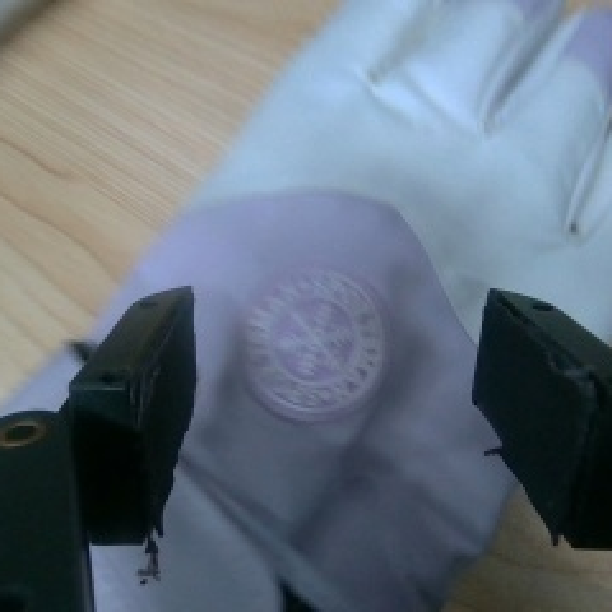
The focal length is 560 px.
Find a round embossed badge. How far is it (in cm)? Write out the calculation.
Pixel: (314, 325)
Endpoints: (246, 344), (386, 344)
Size in pixels = 386 - 246 = 140 px
Real size ≈ 3.4 cm
Depth = focal length * real size / size in pixels = 560 * 3.4 / 140 = 13.6 cm
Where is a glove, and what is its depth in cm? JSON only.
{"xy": [432, 177], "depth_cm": 15.8}
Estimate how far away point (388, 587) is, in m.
0.108
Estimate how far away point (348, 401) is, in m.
0.125
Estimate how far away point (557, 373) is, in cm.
7.4
